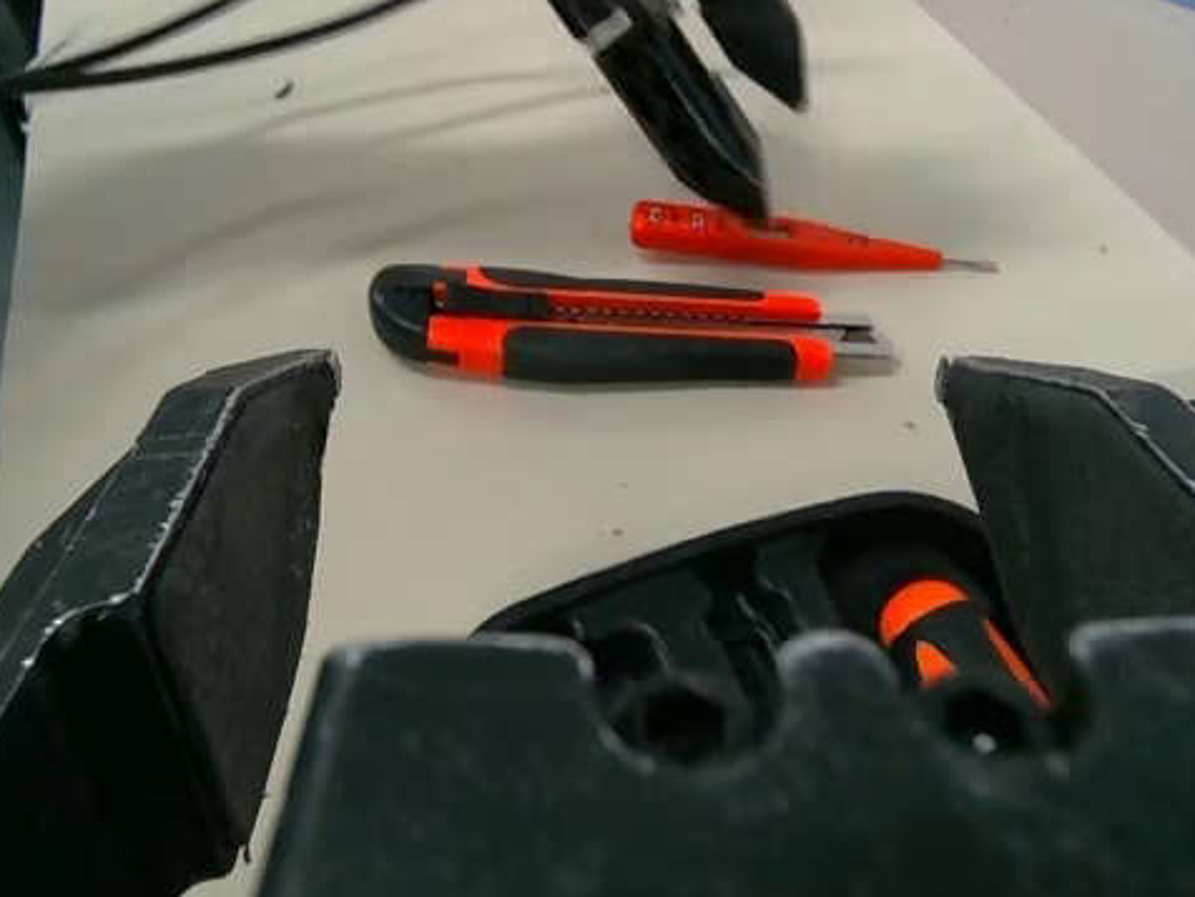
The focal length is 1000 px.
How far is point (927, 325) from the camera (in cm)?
30.6
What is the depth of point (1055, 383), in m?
0.082
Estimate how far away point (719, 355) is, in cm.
28.2
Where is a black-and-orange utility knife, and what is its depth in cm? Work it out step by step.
Location: (505, 322)
Edges: (373, 312), (893, 356)
Apparent size = sqrt((893 - 373)^2 + (356 - 312)^2) = 522 px
Real size: about 15.4 cm
Depth = focal length * real size / apparent size = 1000 * 15.4 / 522 = 29.5 cm
